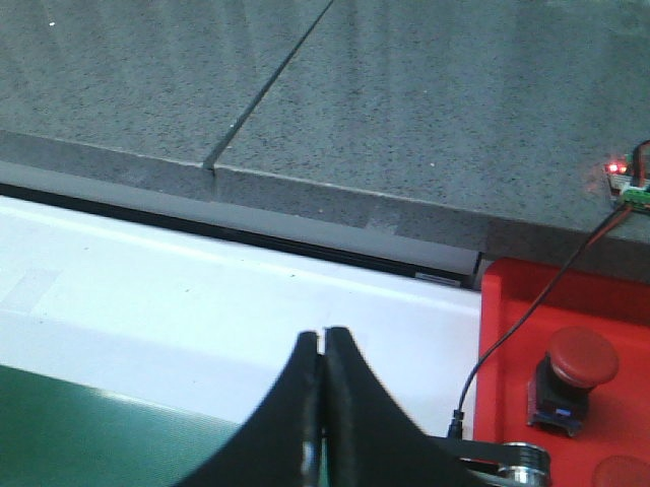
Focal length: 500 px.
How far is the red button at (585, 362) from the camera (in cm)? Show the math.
True size ≈ 3.5 cm
Edge pixels: (572, 327), (594, 386)
Apparent size = sqrt((594 - 572)^2 + (386 - 327)^2) = 63 px
Distance from the camera = focal length * true size / apparent size = 500 * 3.5 / 63 = 27.8 cm
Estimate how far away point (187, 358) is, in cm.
38.3
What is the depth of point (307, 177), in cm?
38.9
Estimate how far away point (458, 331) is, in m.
0.398
